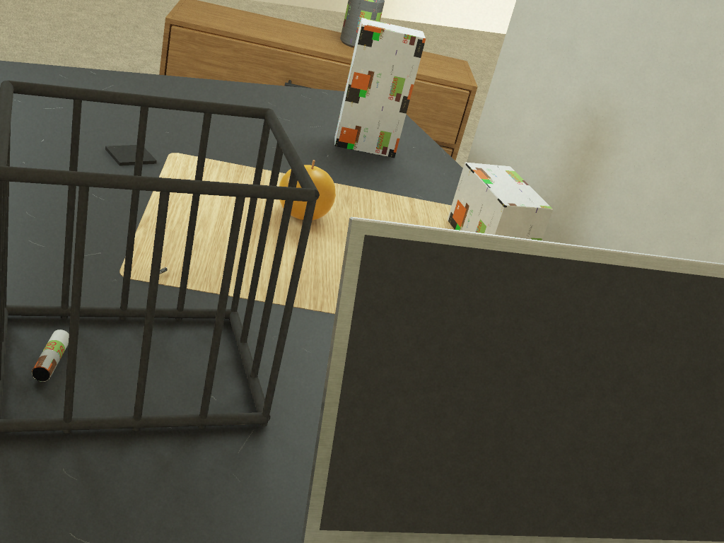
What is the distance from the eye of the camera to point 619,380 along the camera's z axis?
57.6 centimetres

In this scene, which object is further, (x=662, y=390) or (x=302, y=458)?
(x=302, y=458)

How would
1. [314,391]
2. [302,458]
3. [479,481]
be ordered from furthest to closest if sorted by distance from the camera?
[314,391]
[302,458]
[479,481]

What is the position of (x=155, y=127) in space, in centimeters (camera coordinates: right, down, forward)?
(-26.7, -18.6, 110.0)

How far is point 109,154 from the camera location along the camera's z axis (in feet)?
3.284

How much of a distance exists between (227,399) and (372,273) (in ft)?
0.691

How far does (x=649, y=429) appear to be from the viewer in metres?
0.590

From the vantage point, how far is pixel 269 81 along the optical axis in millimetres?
1976

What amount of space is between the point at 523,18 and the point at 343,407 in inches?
42.12

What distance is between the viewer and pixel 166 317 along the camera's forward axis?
73.8 centimetres

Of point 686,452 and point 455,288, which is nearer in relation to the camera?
point 455,288

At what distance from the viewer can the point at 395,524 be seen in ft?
1.831

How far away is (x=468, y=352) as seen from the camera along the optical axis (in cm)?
54.6

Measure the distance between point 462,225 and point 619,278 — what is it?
459 mm

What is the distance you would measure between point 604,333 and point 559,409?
0.059 metres

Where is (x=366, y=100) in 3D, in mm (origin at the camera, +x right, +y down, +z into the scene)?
(6, -231, 1152)

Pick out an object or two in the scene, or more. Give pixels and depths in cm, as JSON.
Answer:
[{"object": "battery", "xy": [50, 355], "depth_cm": 64.5}]

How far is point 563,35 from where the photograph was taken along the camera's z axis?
4.385ft
